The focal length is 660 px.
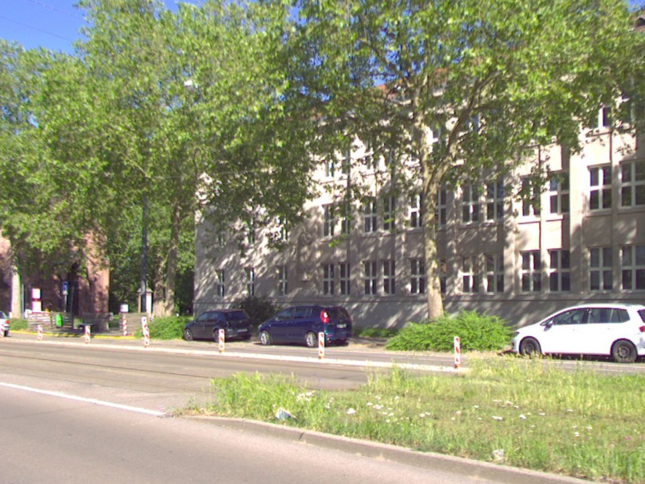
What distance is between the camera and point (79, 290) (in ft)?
221

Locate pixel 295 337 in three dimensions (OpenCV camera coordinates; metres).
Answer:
(-1.03, 3.69, 25.84)

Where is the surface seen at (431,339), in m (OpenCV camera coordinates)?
(3.67, 3.17, 21.92)

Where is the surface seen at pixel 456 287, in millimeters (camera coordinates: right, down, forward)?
(6810, 2263, 33190)

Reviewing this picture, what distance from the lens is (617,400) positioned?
26.3ft

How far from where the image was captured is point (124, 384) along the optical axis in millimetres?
11557

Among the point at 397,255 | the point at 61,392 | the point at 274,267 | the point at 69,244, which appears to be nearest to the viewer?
the point at 61,392

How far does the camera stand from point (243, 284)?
44.8 meters

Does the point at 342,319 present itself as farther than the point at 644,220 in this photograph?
No

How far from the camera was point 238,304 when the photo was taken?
147 feet

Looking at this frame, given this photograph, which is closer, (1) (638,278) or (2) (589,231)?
(2) (589,231)

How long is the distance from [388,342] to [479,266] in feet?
25.6

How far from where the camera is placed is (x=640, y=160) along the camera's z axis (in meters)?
27.7

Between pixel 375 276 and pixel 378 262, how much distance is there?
2.70 metres

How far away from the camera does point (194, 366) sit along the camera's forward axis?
15.6 meters

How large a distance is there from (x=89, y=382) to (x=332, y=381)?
14.3 feet

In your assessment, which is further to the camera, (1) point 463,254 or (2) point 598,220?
(1) point 463,254

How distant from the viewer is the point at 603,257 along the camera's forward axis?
93.3ft

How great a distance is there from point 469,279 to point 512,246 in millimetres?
3513

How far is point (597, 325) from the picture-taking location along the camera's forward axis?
17701 mm

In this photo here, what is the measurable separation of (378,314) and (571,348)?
1865cm

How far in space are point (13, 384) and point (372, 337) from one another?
65.7 ft

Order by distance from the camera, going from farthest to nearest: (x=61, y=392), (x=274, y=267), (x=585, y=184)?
(x=274, y=267) → (x=585, y=184) → (x=61, y=392)
